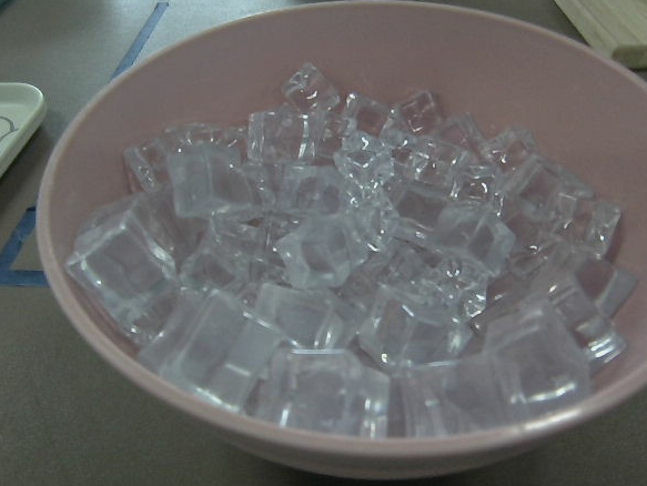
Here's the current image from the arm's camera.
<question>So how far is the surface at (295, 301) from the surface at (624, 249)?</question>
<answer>4.6 inches</answer>
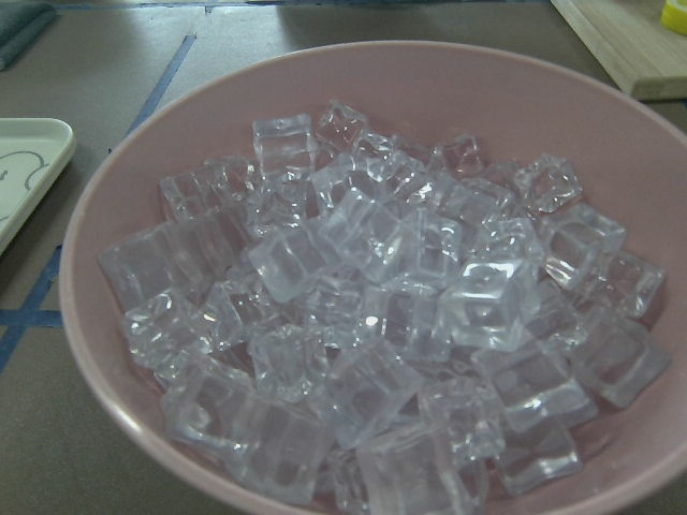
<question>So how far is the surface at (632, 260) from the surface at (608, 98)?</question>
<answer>2.5 inches</answer>
